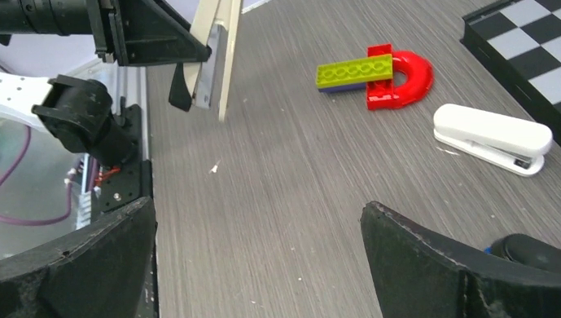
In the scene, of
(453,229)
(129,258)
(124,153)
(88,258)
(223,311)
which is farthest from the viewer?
(124,153)

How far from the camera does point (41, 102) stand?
43.1 centimetres

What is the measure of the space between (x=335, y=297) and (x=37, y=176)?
56.6 cm

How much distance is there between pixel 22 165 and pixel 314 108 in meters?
0.563

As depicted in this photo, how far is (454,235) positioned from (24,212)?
64.1 centimetres

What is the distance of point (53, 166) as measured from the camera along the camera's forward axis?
0.607m

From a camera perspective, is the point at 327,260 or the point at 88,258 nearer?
the point at 88,258

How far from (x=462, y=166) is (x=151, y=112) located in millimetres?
478

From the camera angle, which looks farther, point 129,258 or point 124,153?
point 124,153

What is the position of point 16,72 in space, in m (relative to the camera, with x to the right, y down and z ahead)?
(-0.564, -0.184, 0.724)

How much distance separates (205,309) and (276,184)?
167 millimetres

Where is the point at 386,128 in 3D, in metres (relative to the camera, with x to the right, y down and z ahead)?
(0.129, -0.037, 0.436)

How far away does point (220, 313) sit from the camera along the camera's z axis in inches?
14.95

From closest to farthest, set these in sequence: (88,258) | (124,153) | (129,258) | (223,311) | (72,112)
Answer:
(88,258)
(129,258)
(223,311)
(72,112)
(124,153)

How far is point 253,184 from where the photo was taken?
45.5cm

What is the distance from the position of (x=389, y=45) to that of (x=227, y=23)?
0.236 m

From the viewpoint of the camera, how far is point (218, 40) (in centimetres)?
35.8

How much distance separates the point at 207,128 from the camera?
0.536m

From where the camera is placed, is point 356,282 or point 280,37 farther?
point 280,37

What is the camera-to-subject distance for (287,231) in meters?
0.406

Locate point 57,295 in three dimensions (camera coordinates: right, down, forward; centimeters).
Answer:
(-5.0, 3.1, 7.6)

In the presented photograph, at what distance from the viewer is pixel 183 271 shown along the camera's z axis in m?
0.421

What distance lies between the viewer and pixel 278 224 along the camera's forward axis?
1.360 ft
